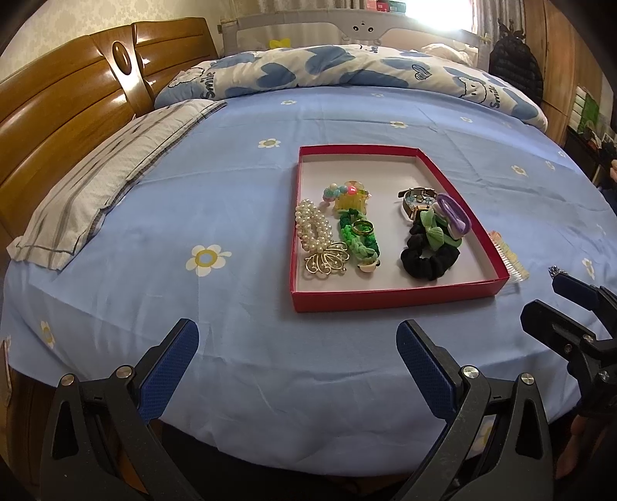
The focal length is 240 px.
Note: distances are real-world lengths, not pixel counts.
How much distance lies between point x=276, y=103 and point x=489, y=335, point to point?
approximately 76.7 cm
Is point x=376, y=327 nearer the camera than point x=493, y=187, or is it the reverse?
point x=376, y=327
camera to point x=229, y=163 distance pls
approximately 40.3 cm
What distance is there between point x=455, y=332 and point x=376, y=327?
approximately 7.5 cm
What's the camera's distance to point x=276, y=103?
approximately 63.8 cm
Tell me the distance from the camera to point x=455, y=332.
approximately 16.7 cm
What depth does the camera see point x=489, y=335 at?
approximately 15.7 cm
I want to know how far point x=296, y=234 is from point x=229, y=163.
approximately 25.8 cm
